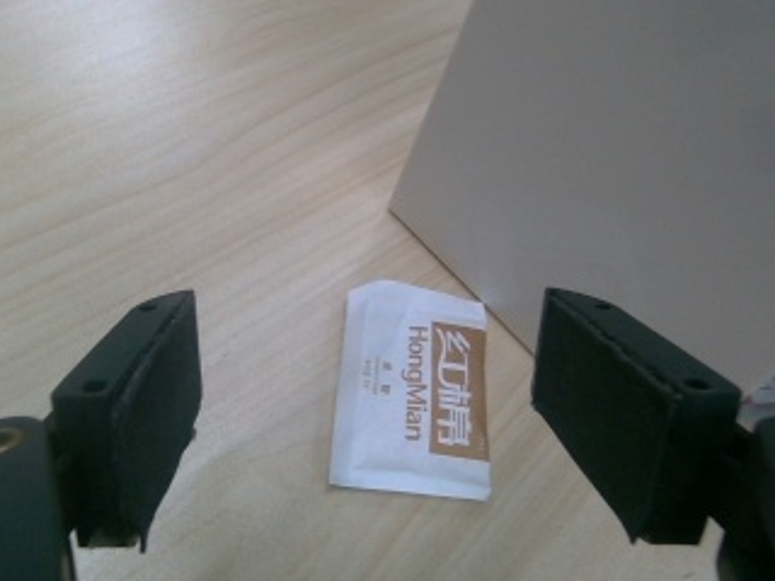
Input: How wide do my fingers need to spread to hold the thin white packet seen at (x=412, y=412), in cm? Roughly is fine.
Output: Something like 5 cm.
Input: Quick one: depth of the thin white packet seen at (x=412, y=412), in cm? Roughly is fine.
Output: 17 cm from the camera.
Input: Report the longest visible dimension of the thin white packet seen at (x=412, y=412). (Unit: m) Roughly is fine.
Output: Approximately 0.07 m.
